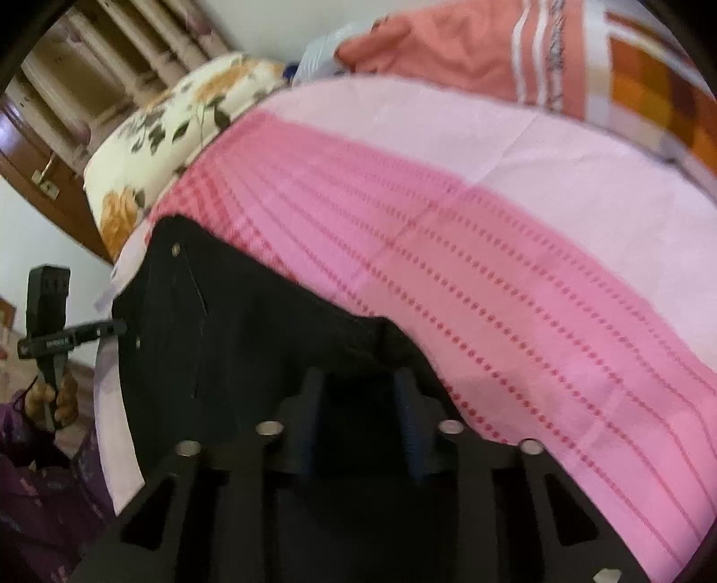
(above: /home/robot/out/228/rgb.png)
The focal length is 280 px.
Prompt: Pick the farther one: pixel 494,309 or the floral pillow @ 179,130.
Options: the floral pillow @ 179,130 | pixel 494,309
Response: the floral pillow @ 179,130

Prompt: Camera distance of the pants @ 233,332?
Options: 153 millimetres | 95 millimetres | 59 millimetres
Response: 153 millimetres

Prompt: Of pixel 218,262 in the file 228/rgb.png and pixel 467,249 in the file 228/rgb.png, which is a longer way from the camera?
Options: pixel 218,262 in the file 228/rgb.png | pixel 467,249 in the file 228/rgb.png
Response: pixel 218,262 in the file 228/rgb.png

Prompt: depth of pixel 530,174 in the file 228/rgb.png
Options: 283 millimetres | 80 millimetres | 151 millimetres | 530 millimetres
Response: 151 millimetres

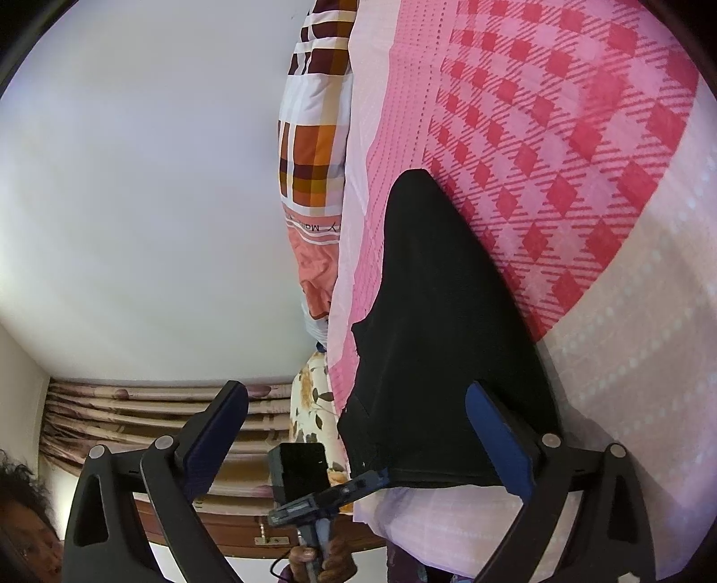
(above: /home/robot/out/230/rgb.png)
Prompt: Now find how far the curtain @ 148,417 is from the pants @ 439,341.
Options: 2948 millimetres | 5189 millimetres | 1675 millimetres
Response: 1675 millimetres

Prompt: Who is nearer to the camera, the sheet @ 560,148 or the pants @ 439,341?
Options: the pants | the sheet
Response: the sheet

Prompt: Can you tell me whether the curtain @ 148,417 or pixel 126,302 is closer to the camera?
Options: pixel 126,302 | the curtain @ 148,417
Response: pixel 126,302

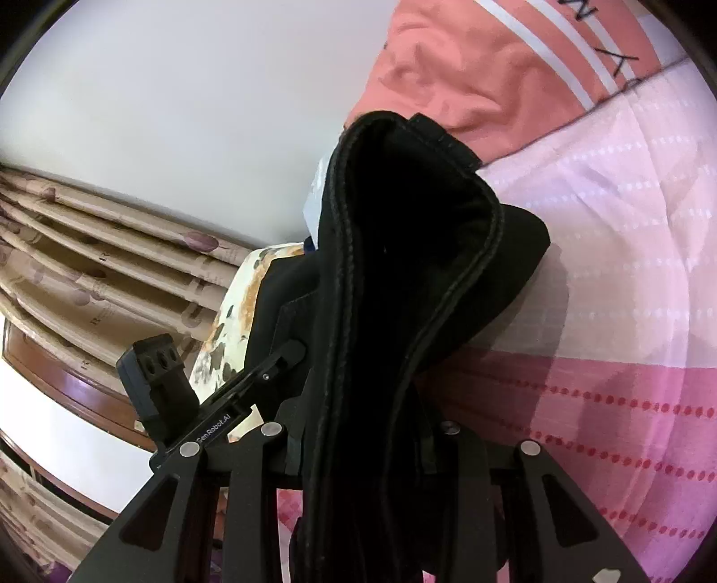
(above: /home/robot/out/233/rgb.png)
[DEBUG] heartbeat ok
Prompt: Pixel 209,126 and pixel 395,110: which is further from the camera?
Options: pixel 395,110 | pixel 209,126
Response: pixel 209,126

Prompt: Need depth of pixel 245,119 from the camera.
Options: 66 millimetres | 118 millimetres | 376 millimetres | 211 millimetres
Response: 376 millimetres

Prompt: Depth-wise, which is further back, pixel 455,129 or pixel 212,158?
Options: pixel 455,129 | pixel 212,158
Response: pixel 212,158

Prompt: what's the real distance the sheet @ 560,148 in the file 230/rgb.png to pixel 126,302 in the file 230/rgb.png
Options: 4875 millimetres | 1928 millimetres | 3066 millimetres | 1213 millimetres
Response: 1213 millimetres

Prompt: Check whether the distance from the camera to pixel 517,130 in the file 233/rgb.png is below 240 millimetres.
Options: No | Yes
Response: Yes

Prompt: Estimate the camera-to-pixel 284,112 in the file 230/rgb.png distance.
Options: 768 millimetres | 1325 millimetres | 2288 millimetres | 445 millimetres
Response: 445 millimetres

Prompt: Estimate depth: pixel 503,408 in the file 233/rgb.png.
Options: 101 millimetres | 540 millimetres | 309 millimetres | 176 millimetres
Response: 101 millimetres

